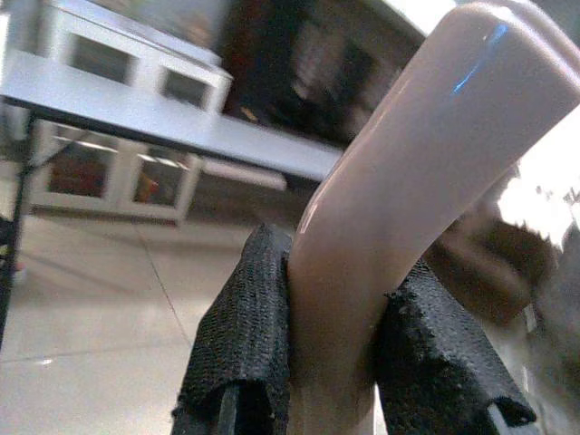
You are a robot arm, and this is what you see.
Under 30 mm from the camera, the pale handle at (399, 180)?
no
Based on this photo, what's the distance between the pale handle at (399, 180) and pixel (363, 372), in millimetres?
40 mm
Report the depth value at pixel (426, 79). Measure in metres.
0.061 m
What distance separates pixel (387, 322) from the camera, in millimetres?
67 mm
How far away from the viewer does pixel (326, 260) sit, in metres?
0.066 m
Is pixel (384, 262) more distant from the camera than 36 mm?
yes
